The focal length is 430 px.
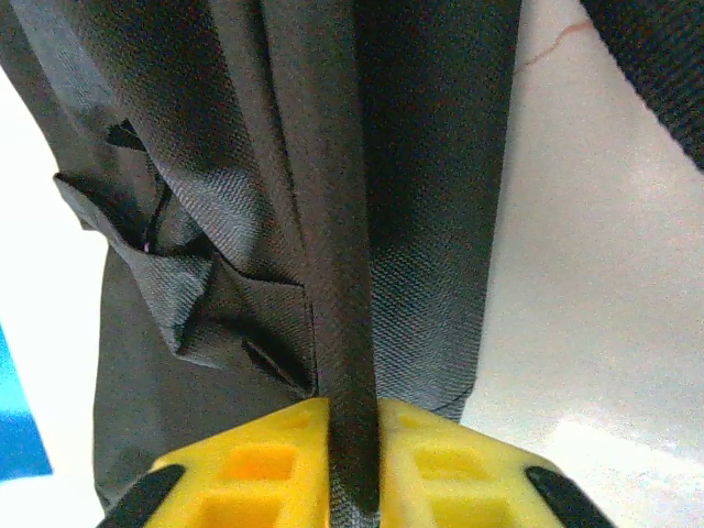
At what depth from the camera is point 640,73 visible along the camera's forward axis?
0.079 meters

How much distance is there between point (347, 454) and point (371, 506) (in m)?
0.014

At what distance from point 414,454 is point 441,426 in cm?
1.0

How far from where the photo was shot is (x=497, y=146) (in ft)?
0.320

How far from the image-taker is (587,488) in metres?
0.110

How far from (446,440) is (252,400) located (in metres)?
0.100

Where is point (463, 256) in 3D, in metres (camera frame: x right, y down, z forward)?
(0.027, -0.002, 0.104)

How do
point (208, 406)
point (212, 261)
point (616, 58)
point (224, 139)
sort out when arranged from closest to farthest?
point (616, 58), point (224, 139), point (212, 261), point (208, 406)

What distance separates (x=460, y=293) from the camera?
0.353 ft

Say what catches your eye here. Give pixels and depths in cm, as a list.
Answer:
- bag (342, 276): 7.3 cm

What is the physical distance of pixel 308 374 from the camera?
4.77 inches

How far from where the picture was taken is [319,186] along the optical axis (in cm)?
6.9

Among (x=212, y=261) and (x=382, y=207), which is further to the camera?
(x=212, y=261)

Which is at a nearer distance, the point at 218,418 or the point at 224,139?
the point at 224,139

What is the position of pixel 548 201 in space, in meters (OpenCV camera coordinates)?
(0.046, -0.014, 0.099)

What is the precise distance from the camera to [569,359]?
0.345 feet

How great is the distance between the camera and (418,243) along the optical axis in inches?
3.93

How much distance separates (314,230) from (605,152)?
0.063m
